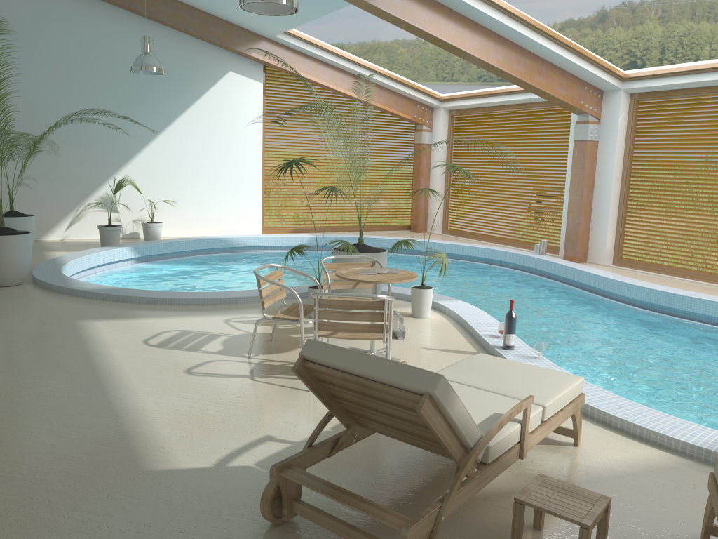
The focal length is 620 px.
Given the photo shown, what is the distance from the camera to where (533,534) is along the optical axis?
9.26 ft

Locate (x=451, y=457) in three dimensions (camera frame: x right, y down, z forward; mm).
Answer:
(407, 828, 2745)

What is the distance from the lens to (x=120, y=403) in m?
4.14

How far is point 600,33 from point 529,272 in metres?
9.77

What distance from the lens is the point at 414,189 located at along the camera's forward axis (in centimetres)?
1555

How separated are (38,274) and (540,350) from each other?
20.9 ft

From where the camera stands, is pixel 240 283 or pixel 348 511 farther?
pixel 240 283

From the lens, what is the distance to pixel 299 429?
3.85 meters

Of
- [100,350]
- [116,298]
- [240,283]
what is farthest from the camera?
[240,283]

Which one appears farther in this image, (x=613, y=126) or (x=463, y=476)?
(x=613, y=126)

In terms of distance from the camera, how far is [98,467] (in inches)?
129

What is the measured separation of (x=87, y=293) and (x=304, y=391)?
3.89 meters

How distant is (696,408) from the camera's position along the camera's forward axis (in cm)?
514

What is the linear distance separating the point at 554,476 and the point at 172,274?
26.6 feet

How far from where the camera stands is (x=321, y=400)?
2822 mm

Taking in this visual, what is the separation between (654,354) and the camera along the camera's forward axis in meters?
6.63

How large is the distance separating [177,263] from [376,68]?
620cm

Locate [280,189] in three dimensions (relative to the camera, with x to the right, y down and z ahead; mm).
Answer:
(-2701, -2750, 21485)

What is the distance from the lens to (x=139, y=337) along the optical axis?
569cm

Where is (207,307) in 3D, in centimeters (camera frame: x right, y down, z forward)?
(-169, 42, 695)

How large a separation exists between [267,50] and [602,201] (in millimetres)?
7304

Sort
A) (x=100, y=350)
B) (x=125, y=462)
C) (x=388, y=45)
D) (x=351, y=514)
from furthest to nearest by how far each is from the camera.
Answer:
(x=388, y=45) → (x=100, y=350) → (x=125, y=462) → (x=351, y=514)

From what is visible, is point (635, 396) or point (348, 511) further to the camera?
point (635, 396)
